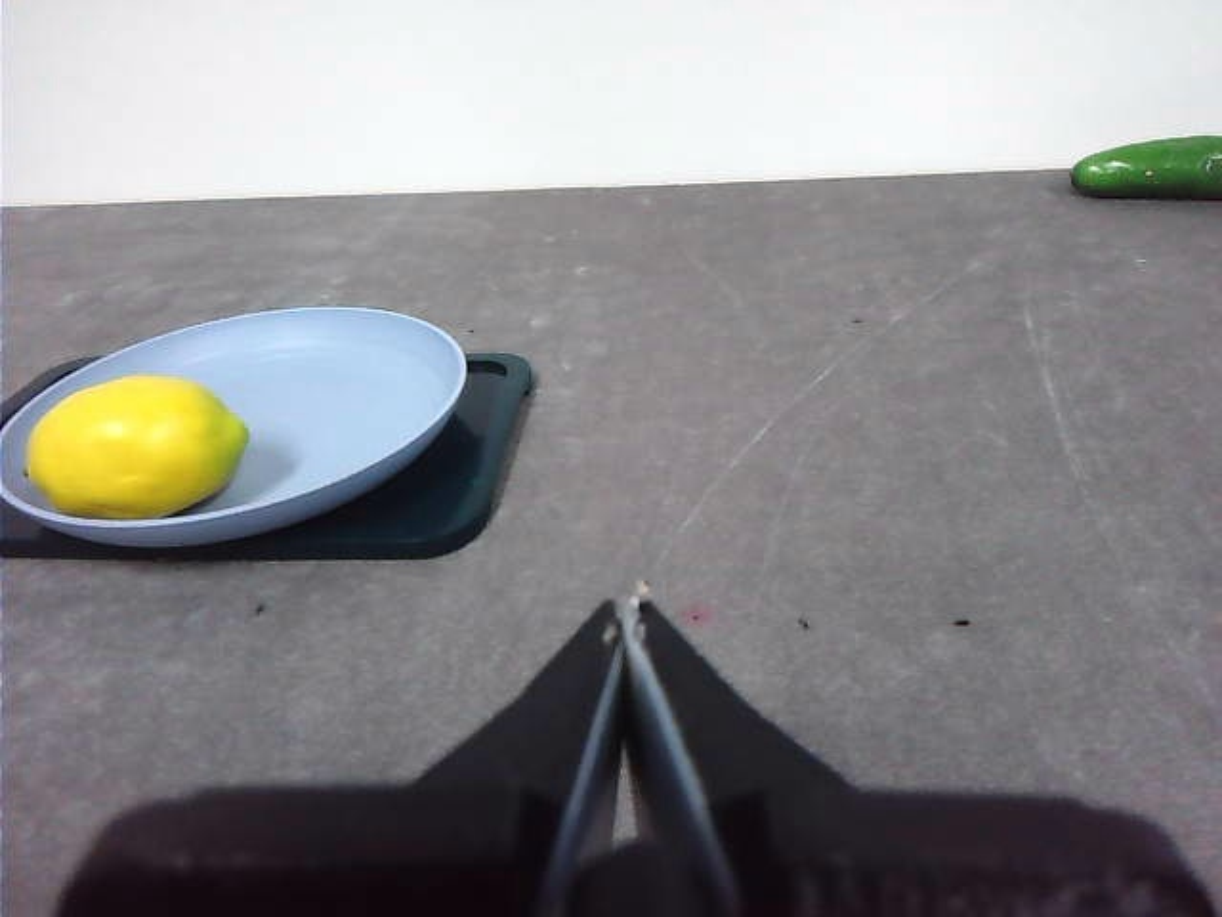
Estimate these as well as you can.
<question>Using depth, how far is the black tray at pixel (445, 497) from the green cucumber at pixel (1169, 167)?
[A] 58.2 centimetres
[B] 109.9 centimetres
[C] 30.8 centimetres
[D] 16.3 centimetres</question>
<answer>A</answer>
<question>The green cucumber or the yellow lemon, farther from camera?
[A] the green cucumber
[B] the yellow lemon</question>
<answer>A</answer>
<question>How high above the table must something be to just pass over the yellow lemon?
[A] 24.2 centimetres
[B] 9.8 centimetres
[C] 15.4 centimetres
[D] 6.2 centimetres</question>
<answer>D</answer>
